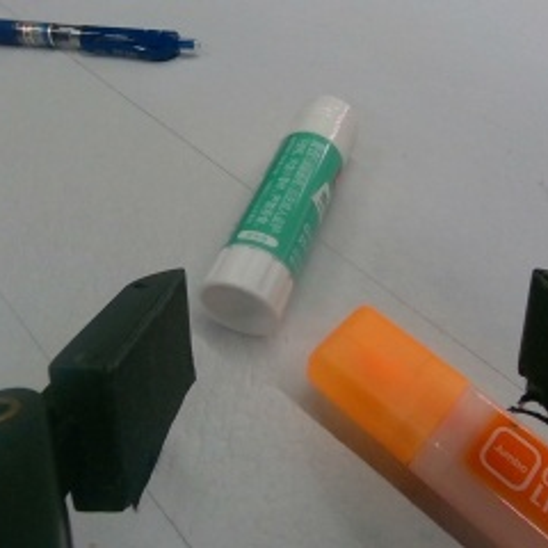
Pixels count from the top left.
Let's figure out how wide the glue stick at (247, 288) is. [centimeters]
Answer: About 2 centimetres across.
